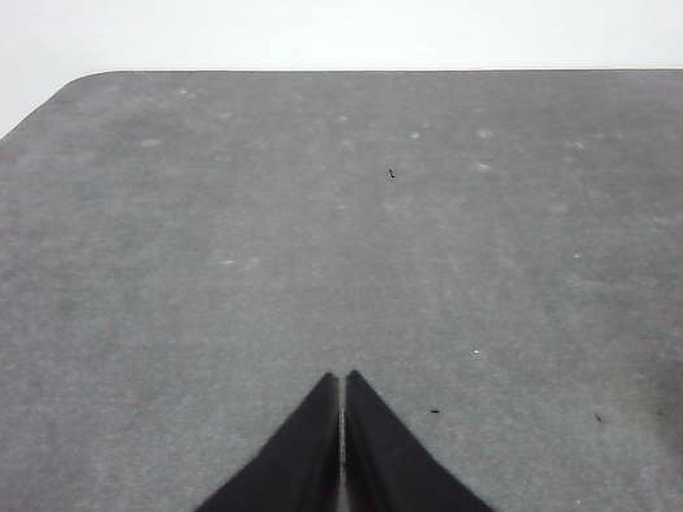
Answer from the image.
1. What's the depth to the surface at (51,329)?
31.6 centimeters
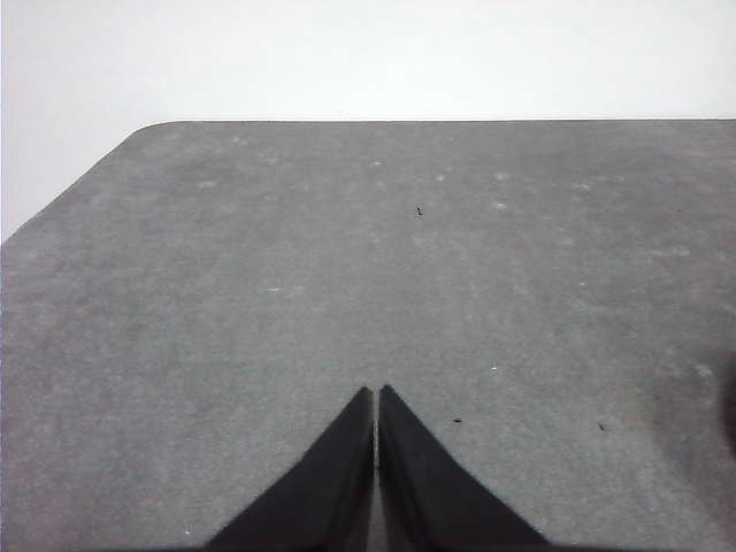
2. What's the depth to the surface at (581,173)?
55.4 centimeters
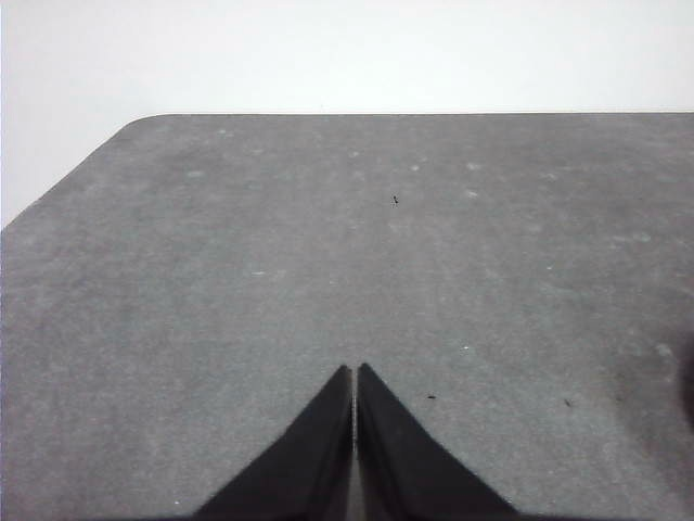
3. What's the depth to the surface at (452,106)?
70.2 centimeters
